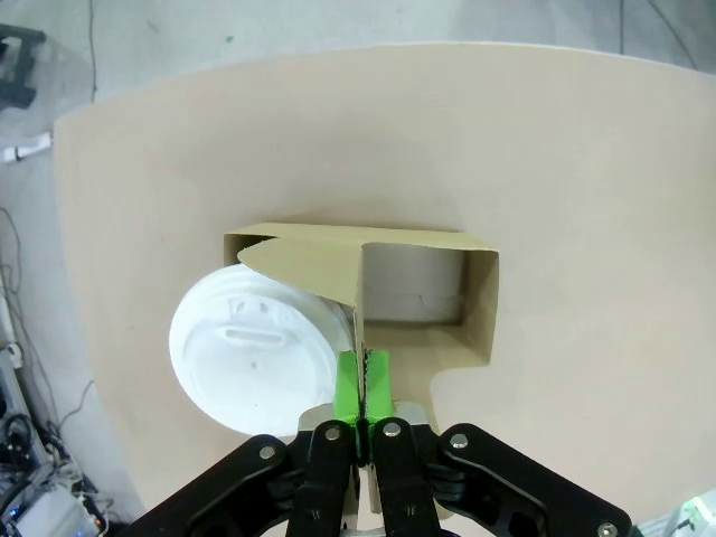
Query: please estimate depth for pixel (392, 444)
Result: Pixel (392, 444) sits 0.103 m from the camera.
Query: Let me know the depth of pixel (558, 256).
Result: Relative to the camera, pixel (558, 256) sits at a depth of 0.340 m.
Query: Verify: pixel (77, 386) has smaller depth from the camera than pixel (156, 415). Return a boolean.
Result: false
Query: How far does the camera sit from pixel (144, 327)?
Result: The distance from the camera to pixel (144, 327) is 0.363 m.
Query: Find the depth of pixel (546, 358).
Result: The picture puts pixel (546, 358) at a depth of 0.359 m.
